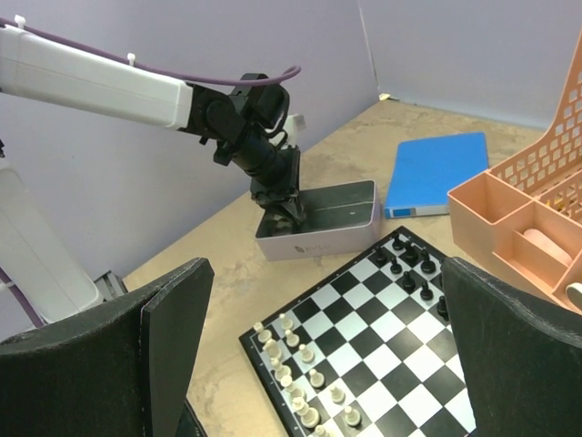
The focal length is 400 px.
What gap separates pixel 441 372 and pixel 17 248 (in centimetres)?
43.1

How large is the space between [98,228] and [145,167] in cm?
13.6

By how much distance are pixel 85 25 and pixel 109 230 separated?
0.339 metres

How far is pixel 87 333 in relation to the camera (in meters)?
0.081

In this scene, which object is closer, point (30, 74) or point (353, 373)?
point (30, 74)

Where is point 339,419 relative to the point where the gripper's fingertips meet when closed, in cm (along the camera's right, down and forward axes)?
(3.7, 18.8, 24.9)

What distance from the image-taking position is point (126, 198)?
749 millimetres

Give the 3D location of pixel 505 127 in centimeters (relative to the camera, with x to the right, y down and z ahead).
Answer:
(39.8, -16.9, 69.9)

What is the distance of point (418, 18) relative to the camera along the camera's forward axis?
763mm

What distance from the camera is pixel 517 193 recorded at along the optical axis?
0.447 metres

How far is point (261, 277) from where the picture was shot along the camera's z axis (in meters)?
0.626

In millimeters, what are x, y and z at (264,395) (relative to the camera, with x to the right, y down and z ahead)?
(-31, 209, 468)

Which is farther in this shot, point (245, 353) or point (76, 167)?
point (76, 167)

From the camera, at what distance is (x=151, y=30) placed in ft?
2.216

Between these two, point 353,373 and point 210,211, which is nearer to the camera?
point 353,373

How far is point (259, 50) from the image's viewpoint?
78.5 cm

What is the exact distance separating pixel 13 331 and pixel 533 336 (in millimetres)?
860

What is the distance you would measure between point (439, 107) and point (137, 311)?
2.852 ft

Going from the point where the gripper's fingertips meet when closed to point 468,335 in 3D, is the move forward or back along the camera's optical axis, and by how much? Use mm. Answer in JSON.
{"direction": "back", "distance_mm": 33}

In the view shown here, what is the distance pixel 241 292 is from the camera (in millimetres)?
616

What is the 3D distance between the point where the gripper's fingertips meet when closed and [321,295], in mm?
393

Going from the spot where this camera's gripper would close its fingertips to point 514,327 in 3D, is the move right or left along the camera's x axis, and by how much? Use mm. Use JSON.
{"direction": "right", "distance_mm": 38}

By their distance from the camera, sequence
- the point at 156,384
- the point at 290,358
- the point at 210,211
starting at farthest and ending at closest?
the point at 210,211, the point at 290,358, the point at 156,384

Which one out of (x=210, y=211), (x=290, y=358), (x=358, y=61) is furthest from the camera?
(x=358, y=61)

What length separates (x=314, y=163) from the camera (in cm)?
83.6

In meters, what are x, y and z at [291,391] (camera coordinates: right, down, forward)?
(0.001, 0.190, 0.430)

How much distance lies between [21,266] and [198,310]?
13.55 inches
